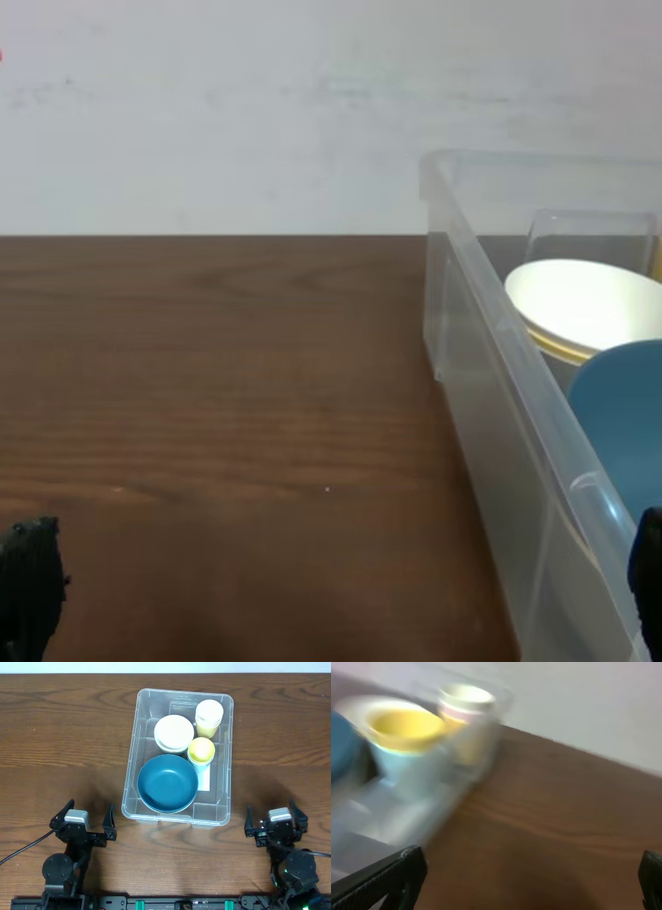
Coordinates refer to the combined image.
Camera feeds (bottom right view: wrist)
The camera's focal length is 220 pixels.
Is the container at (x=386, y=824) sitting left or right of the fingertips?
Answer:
Left, no doubt.
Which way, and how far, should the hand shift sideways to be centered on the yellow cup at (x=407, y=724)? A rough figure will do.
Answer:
Roughly 14 centimetres left.
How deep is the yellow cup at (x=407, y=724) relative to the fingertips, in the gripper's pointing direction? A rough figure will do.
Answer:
19 centimetres in the pointing direction.
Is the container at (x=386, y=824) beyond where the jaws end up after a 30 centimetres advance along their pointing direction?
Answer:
Nope.
